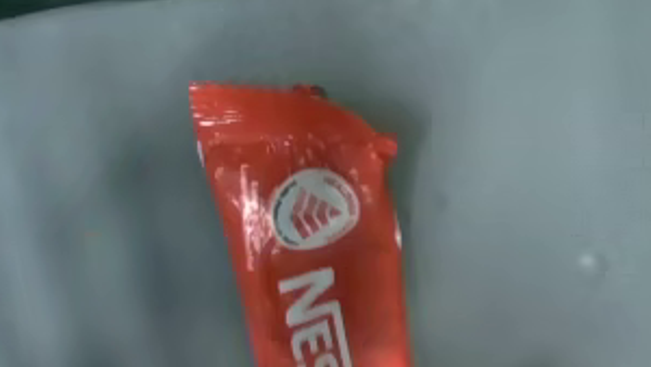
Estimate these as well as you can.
Query: How far from the camera would you say pixel column 452, row 235 is in cm?
Result: 13.0 centimeters
Query: What's the distance to pixel column 484, row 163 from the camera position in cm?
Result: 12.7 centimeters
Query: depth from camera for pixel column 129, row 346
Report lengths in cm.
Result: 13.1 centimeters
Query: Could you work out the distance between pixel column 452, row 235 and pixel column 77, row 248 in cm?
Result: 6.5 centimeters
Query: distance camera pixel column 172, row 213
Report lengths in cm.
Result: 12.6 centimeters
Query: How far is pixel column 252, row 29 from me, looking through this camera in cm?
Result: 12.0 centimeters
Query: So how far is pixel column 129, row 346 from pixel column 172, row 213 in cm?
Result: 2.6 centimeters
Query: Say the depth of pixel column 22, row 279. Report lengths in cm.
Result: 12.7 centimeters
